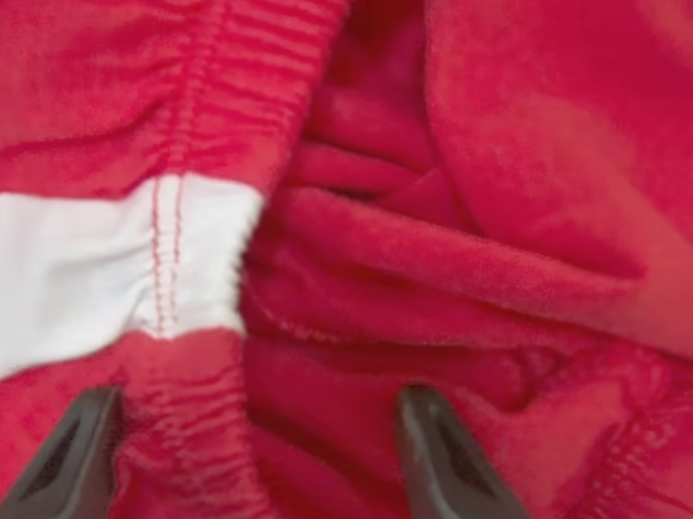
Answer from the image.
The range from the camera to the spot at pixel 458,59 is 0.101 metres.
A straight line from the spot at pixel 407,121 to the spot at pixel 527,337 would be 0.036 metres long.
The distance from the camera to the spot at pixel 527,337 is 0.104 metres.
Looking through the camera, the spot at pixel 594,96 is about 0.106 metres away.
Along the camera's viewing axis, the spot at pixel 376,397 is 0.102 metres out.
